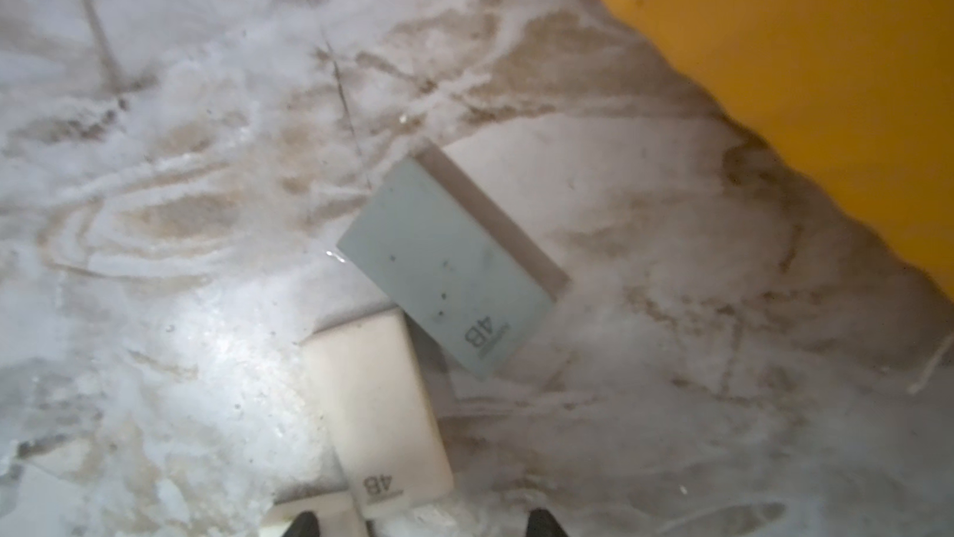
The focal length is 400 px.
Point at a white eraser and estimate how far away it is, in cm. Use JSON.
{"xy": [360, 359], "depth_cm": 9.0}
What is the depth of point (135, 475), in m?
0.108
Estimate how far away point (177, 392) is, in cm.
10.3
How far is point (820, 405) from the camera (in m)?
0.098
